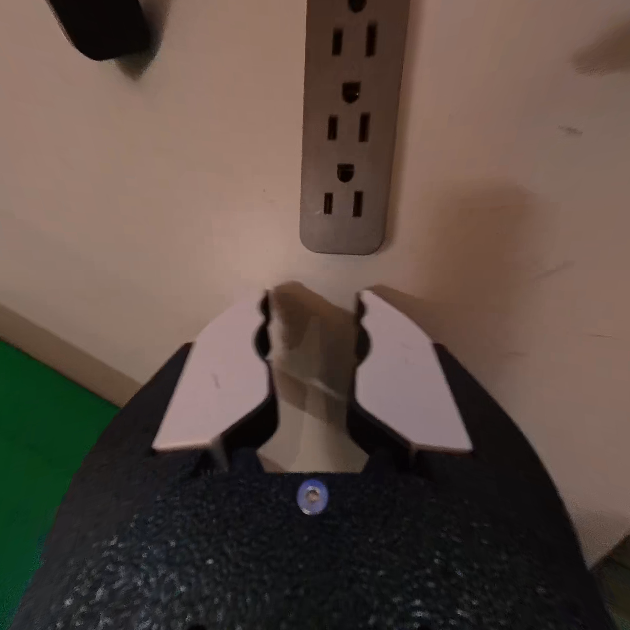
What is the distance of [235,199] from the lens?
14.4 cm

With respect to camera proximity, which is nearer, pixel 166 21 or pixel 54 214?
pixel 166 21

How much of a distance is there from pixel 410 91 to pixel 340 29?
0.132 feet

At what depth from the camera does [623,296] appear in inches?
5.05

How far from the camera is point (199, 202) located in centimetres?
14.7

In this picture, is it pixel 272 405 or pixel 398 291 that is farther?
pixel 398 291

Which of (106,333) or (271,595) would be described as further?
(106,333)

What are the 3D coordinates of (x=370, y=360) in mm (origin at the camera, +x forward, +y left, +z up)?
(85, -18, -14)

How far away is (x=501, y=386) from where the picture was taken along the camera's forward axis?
0.482ft

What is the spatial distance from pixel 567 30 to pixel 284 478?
0.194 meters

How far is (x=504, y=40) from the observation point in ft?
0.369

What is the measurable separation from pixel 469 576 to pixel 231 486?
1.62 inches

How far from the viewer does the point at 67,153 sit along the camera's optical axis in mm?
150

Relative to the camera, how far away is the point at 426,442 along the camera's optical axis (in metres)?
0.062

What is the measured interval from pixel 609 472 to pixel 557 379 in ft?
0.214

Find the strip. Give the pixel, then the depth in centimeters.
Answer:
[351,136], 10.9 centimeters

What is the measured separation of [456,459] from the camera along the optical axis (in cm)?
5.9

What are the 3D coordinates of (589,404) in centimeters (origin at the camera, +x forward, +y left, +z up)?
(14.2, -14.7, -4.8)
